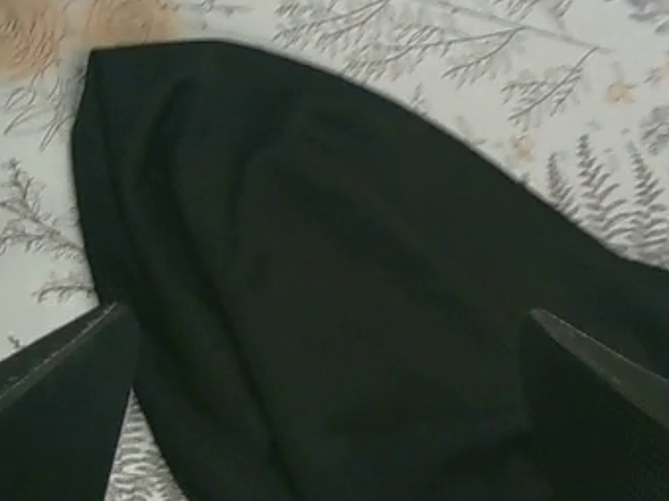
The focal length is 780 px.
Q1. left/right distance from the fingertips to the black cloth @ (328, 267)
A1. Right: 0.1 centimeters

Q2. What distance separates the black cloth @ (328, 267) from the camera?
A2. About 29.7 centimeters

